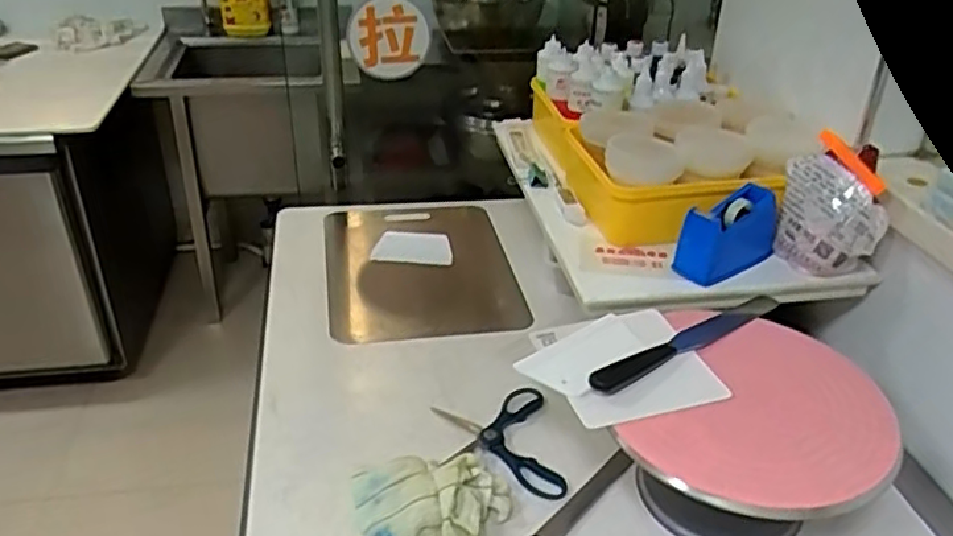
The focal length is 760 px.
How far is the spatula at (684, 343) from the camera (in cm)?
85.6
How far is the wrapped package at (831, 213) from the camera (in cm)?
94.1
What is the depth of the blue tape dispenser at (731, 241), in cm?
95.0
